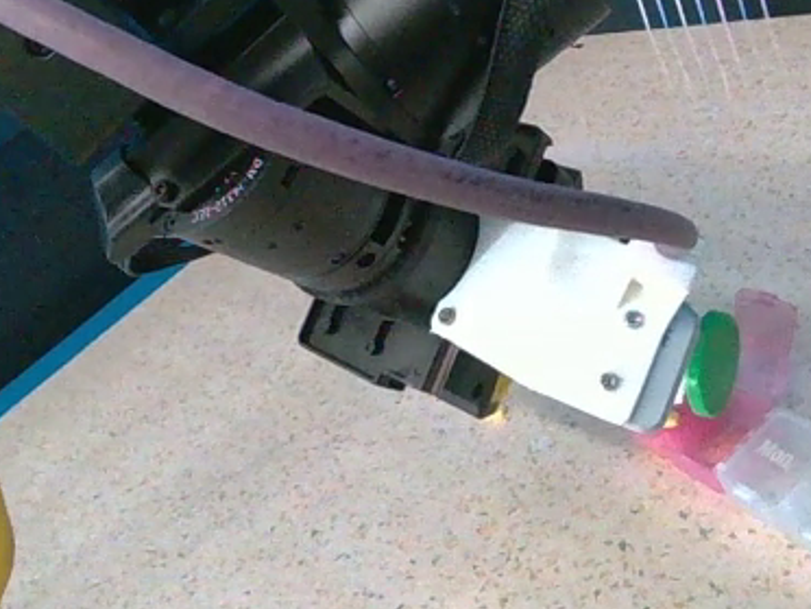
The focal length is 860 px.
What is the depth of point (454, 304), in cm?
25.9
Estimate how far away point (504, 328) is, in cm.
25.6
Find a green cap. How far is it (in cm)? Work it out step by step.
Position in the image: (709, 365)
Opposite edges: (700, 415), (726, 314)
Apparent size = sqrt((726 - 700)**2 + (415 - 314)**2) = 104 px
Real size ~ 3.4 cm
Depth = focal length * real size / apparent size = 860 * 3.4 / 104 = 28.1 cm
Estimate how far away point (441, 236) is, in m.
0.248
